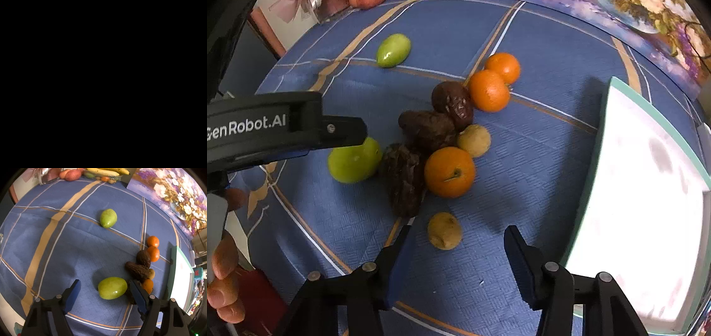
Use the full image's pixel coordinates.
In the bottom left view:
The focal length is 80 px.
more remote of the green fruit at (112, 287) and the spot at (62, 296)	the green fruit at (112, 287)
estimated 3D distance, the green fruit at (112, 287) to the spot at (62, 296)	0.07 meters
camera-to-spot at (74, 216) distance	0.16 meters
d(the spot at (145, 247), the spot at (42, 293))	0.27 meters
